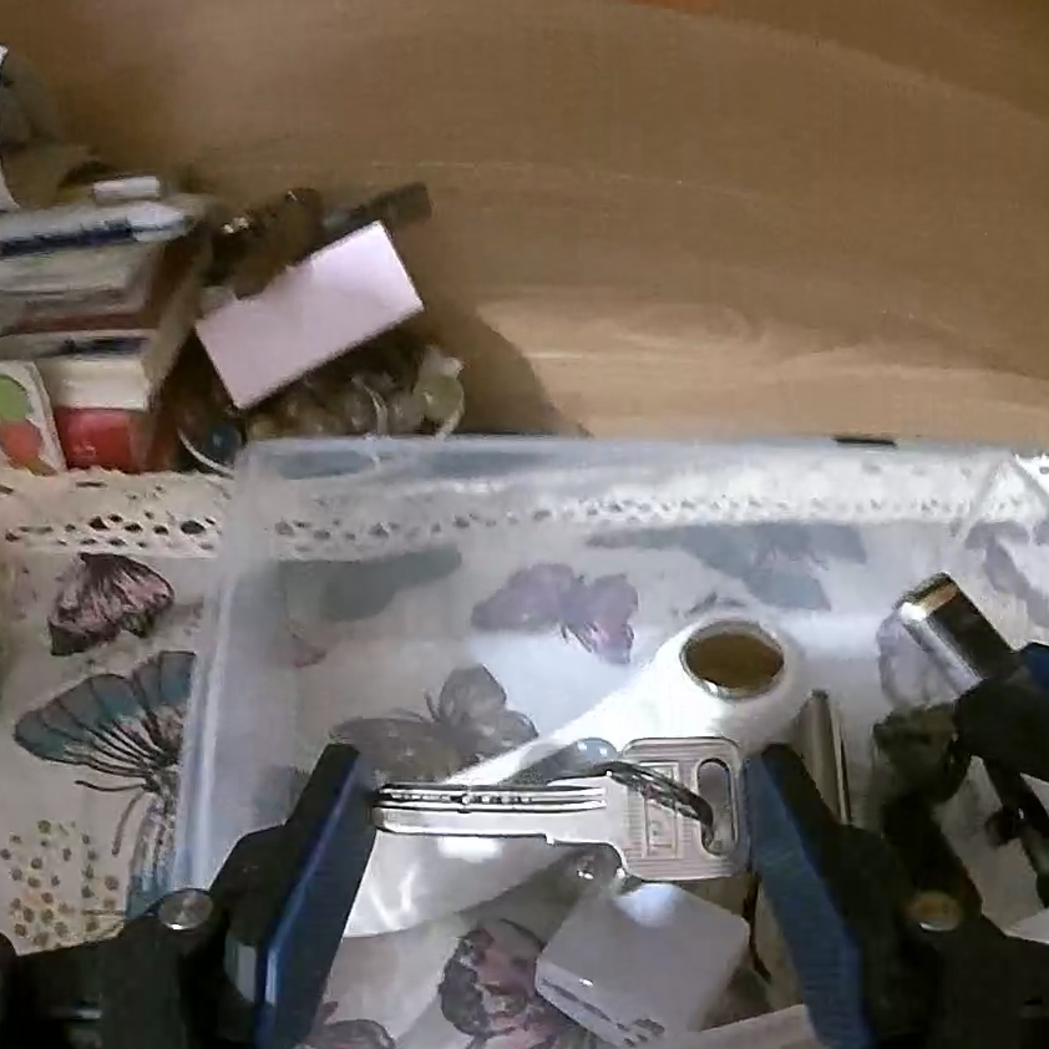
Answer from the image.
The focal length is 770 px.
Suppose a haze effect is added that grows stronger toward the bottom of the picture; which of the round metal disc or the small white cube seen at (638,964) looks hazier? the small white cube
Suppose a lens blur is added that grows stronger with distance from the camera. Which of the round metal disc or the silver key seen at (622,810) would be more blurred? the round metal disc
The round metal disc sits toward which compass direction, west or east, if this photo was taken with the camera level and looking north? east
